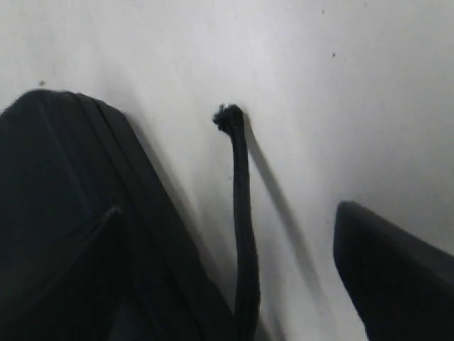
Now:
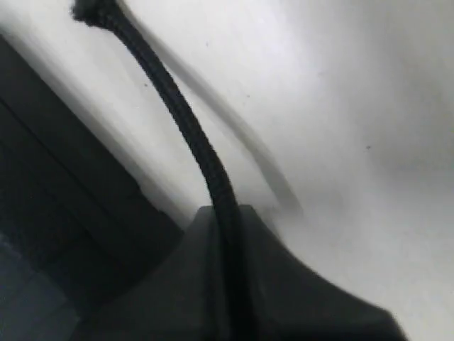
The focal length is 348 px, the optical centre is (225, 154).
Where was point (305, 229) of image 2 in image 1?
[337, 316]
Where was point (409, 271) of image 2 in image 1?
out of view
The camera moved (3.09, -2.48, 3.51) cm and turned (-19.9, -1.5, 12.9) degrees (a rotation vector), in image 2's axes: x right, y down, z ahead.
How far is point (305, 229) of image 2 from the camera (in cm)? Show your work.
In image 1: (337, 316)
Lens distortion: small
Without the rotation = (337, 316) rotated by (19.9, 1.5, -12.9) degrees = (356, 159)
Parallax in y = 159 - 229 = -70 px
Pixels from centre = 159 - 154 = 5 px
Depth = (focal length * move down - pixels from centre * move ahead) / parallax = (348 * (-2.48) - 5 * 3.51) / (-70) = (-863.04 - 17.55) / (-70) = -880.59 / (-70) = 12.6 cm
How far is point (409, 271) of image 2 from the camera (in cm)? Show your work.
In image 1: out of view, so can't triangulate
Estimated depth ~ 11.6 cm
